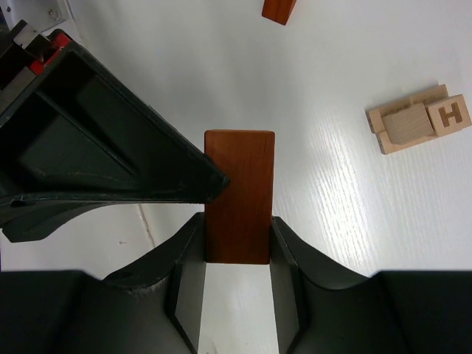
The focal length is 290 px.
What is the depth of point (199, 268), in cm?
11.6
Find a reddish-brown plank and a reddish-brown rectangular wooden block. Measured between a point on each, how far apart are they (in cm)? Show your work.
Reddish-brown plank: pixel (276, 10), depth ≈ 30.3 cm
Reddish-brown rectangular wooden block: pixel (238, 217), depth ≈ 12.9 cm
Gap across the image ≈ 19.9 cm
Depth gap = 30.3 - 12.9 = 17.4 cm
Distance = sqrt(gap across the image^2 + depth gap^2) = sqrt(19.9^2 + 17.4^2) = 26.4 cm
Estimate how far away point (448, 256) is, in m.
0.317
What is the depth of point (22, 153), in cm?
11.9
